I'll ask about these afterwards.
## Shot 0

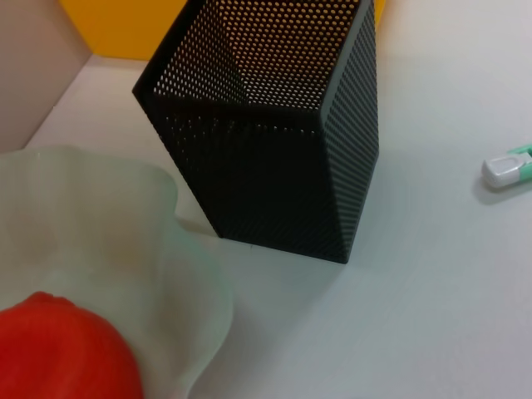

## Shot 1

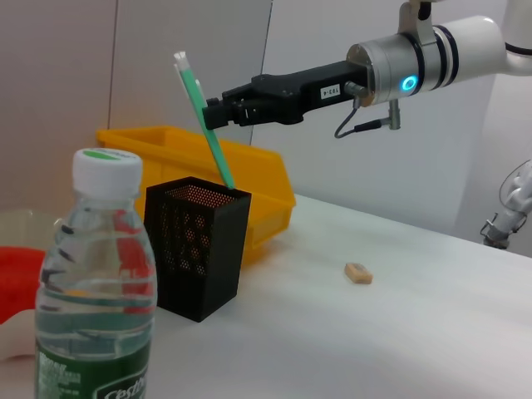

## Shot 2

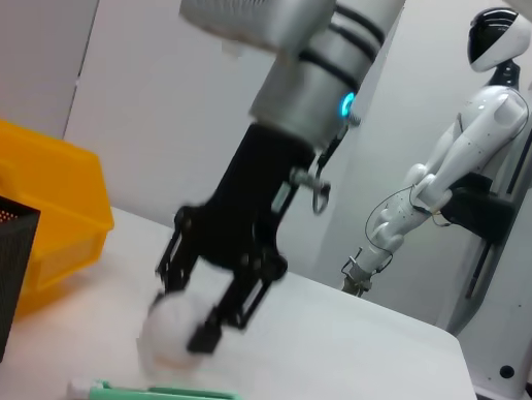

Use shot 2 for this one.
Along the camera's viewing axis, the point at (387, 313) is 80.6cm out.
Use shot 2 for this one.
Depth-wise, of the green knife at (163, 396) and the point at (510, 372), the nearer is the green knife at (163, 396).
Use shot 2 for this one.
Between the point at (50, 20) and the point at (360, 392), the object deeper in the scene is the point at (50, 20).
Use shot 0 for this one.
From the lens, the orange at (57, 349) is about 19.6cm away.
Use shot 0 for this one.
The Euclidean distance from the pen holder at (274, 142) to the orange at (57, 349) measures 11.5cm.
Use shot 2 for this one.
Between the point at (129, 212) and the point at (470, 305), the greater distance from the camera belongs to the point at (470, 305).
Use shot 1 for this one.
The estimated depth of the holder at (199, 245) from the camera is 43.7cm.
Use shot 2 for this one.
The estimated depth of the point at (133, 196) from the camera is 91.5cm.
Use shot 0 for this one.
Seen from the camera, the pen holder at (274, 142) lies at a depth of 17.9cm.
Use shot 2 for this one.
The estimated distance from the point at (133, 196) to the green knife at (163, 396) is 51.5cm.
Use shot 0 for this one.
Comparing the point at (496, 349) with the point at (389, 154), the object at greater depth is the point at (389, 154).
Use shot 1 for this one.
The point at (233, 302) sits 50.2cm from the camera.
